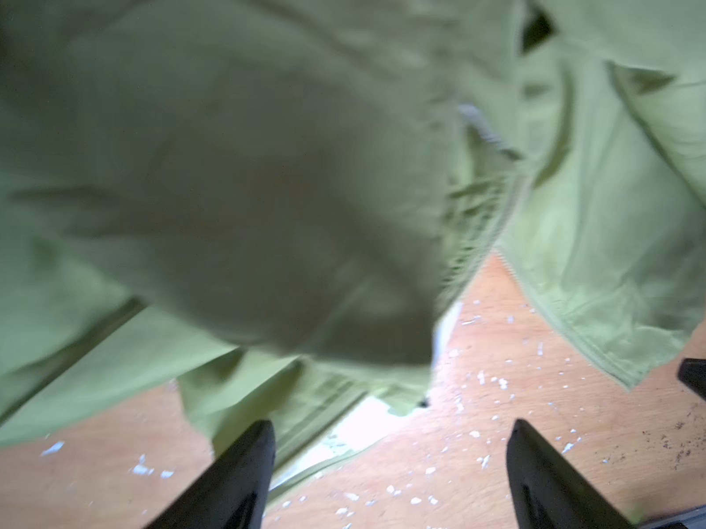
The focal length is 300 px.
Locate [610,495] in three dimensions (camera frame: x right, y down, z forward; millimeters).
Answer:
(296, 249, 304)

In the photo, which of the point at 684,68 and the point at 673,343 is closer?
the point at 684,68

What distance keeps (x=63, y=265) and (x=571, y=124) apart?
269mm

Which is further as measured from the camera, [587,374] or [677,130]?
[587,374]

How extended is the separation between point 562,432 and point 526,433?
0.269 meters

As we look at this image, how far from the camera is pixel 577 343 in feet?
0.789

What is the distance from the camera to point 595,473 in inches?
11.51

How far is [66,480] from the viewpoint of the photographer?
0.205 metres

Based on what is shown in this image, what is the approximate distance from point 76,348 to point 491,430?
0.293 m

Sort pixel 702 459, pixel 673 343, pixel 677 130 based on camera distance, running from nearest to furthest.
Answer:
pixel 677 130 < pixel 673 343 < pixel 702 459

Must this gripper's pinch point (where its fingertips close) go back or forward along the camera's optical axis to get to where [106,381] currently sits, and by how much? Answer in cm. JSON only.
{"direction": "forward", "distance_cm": 5.8}

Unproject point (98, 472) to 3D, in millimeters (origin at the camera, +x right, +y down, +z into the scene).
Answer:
(-161, 124, 207)

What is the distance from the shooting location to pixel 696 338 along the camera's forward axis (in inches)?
11.27

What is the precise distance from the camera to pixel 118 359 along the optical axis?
14.9cm

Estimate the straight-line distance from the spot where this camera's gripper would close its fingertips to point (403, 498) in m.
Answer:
0.215

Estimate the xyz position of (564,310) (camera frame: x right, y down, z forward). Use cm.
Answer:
(17.2, 3.5, 22.3)

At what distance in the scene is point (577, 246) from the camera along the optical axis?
203mm

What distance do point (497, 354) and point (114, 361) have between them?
25.4 centimetres

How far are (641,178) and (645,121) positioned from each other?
0.128 feet

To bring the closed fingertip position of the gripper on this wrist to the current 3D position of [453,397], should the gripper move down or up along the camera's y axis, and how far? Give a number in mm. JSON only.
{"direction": "down", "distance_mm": 54}

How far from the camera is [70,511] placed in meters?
0.209

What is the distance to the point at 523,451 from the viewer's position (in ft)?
0.277

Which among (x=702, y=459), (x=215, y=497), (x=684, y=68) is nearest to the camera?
(x=215, y=497)

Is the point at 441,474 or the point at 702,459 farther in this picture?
the point at 702,459

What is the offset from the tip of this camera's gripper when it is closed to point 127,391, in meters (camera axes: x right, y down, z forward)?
(-0.118, 0.005, 0.064)

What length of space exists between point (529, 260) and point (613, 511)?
0.172 m

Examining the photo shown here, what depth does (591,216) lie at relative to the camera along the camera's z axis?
197 millimetres
